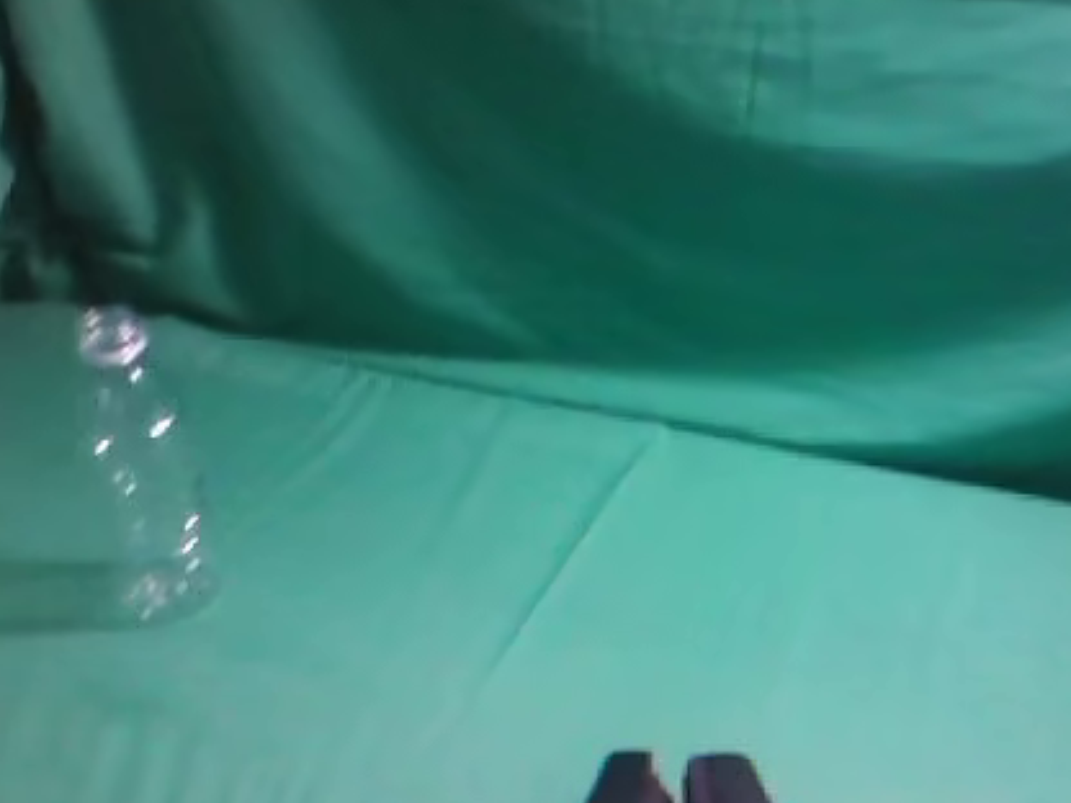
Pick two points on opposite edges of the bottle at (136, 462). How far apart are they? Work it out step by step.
Actual size ≈ 5.8 cm
Edge pixels: (99, 468), (188, 456)
Apparent size = sqrt((188 - 99)^2 + (468 - 456)^2) = 90 px
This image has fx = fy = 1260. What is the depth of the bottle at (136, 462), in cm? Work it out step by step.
Distance = focal length * actual size / apparent size = 1260 * 5.8 / 90 = 81.2 cm
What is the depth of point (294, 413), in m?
0.905
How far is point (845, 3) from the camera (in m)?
0.679
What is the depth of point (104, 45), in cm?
91.4
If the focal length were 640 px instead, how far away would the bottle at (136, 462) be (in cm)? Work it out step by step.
Distance = focal length * actual size / apparent size = 640 * 5.8 / 90 = 41.2 cm
